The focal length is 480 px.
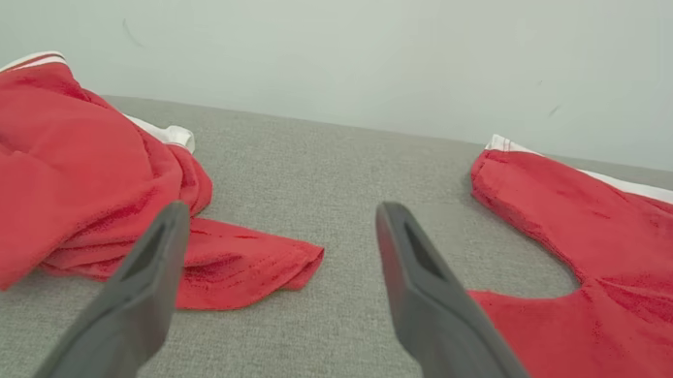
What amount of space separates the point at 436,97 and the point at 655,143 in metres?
0.30

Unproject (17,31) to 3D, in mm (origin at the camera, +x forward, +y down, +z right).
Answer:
(551, -202, -408)

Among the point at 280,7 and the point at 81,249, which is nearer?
the point at 81,249

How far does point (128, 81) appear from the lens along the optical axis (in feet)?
1.95

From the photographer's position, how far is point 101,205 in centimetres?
20.9

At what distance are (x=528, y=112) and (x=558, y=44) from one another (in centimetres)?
9.0

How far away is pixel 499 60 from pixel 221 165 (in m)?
0.41

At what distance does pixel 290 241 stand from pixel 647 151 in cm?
60.5

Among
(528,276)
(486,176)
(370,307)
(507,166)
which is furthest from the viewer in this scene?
(507,166)

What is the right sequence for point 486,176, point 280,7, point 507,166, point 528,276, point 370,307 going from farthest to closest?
point 280,7 → point 507,166 → point 486,176 → point 528,276 → point 370,307

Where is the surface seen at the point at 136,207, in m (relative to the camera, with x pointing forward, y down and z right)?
(0.222, 0.009, -0.098)

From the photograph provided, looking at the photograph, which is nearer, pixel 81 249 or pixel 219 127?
pixel 81 249

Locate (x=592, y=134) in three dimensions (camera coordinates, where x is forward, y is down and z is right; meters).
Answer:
(0.663, -0.073, 0.332)

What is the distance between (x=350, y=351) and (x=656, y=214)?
26.6 cm

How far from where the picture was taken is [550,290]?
0.29 meters

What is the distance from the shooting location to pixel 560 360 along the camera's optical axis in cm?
24.8

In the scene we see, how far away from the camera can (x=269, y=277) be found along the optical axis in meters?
0.24

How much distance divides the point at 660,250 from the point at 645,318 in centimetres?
7.2

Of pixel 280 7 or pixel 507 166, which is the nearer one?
pixel 507 166

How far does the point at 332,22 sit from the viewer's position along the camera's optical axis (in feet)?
1.86

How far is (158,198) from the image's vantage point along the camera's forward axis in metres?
0.23

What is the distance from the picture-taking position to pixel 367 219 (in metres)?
0.32

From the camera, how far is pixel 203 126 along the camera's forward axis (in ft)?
1.31
